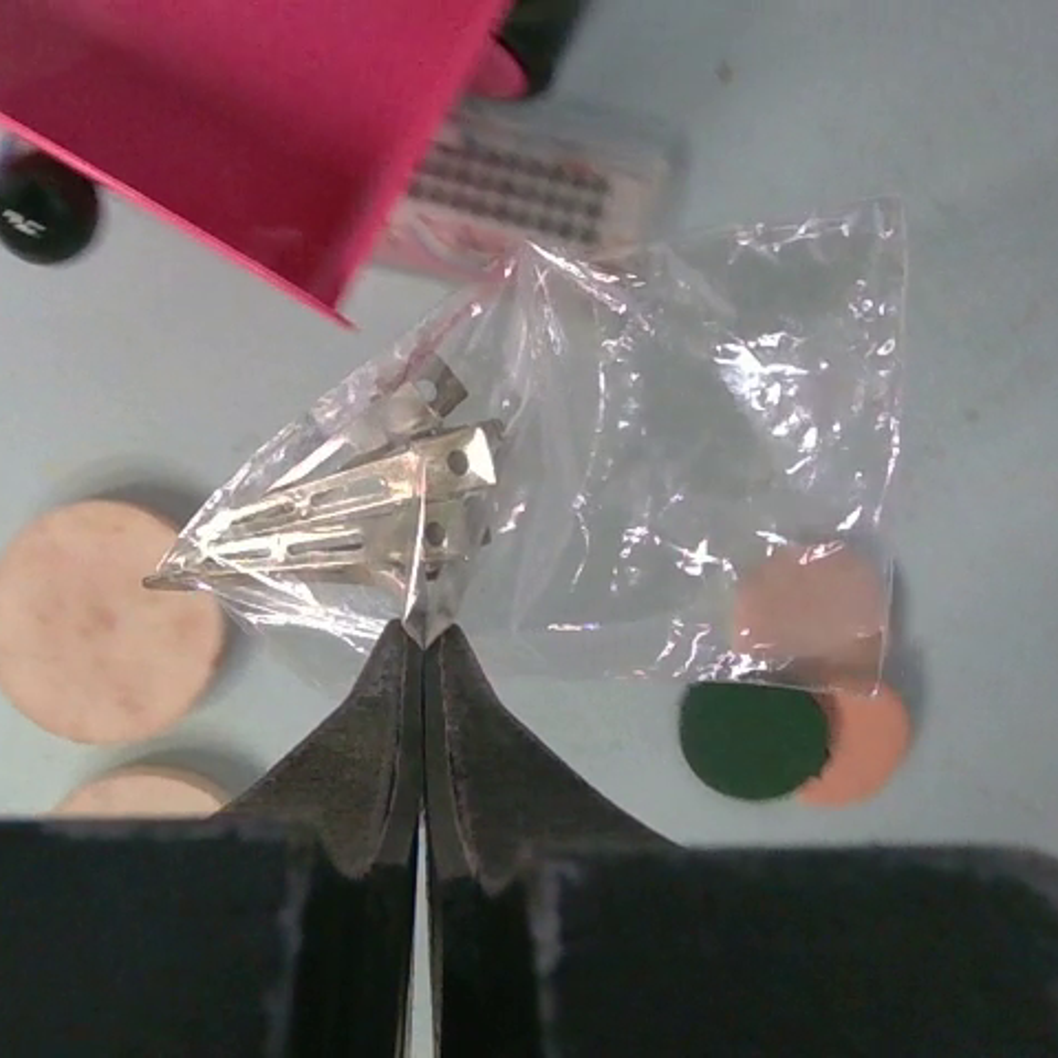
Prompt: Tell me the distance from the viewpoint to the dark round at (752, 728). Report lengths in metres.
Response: ~0.337 m

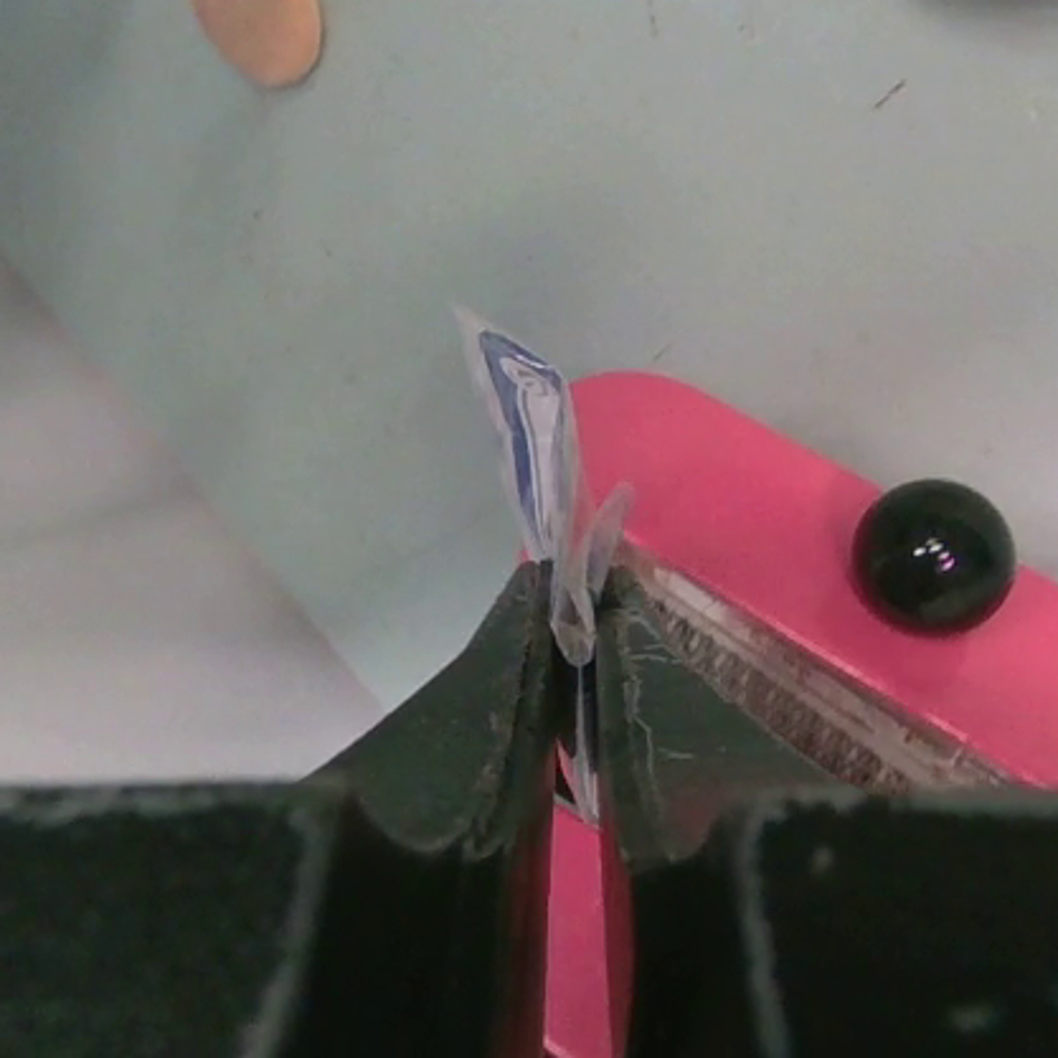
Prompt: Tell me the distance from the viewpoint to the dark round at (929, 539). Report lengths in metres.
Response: ~0.202 m

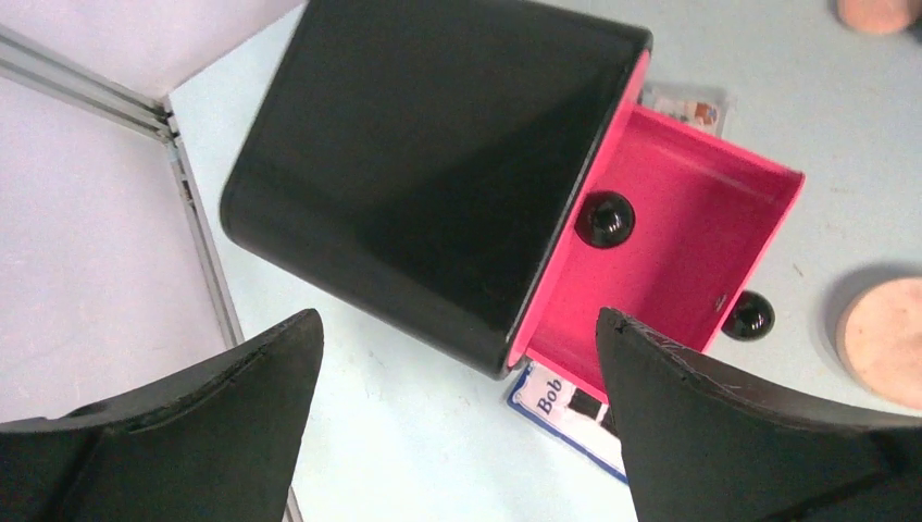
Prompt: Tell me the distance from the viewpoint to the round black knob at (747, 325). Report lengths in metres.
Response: ~0.267 m

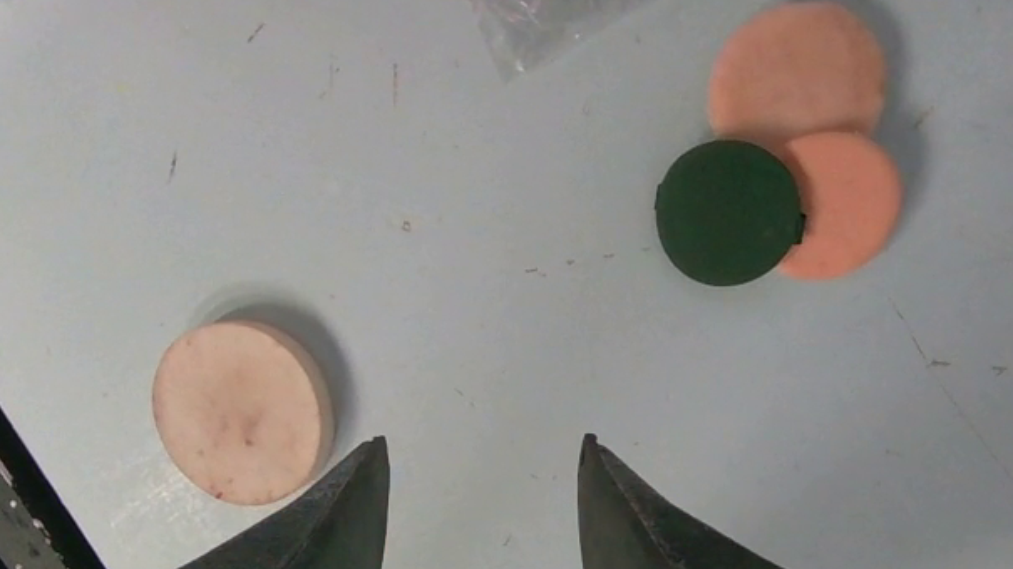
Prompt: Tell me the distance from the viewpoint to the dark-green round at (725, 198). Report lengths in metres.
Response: ~0.256 m

